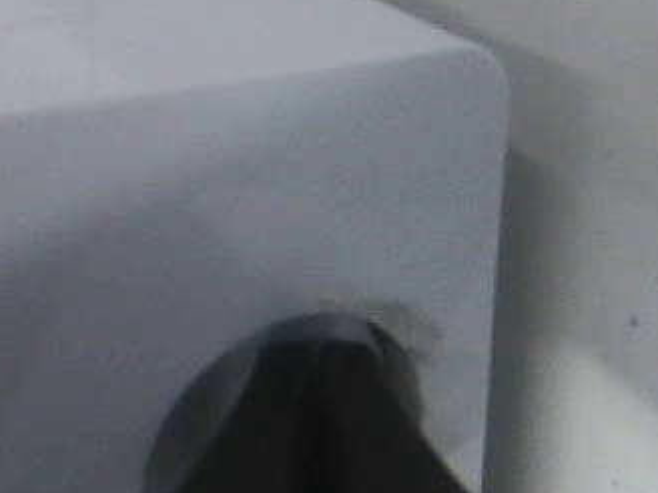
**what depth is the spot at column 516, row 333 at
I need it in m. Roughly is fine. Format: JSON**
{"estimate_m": 0.15}

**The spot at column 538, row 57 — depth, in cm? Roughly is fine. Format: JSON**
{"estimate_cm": 13}

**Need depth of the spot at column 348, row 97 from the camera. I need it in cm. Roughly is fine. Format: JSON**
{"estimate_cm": 10}

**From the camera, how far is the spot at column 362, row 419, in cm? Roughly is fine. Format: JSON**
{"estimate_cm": 10}

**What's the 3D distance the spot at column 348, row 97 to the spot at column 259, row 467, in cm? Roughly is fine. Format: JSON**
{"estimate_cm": 4}

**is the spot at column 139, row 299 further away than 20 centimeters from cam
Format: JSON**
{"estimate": false}

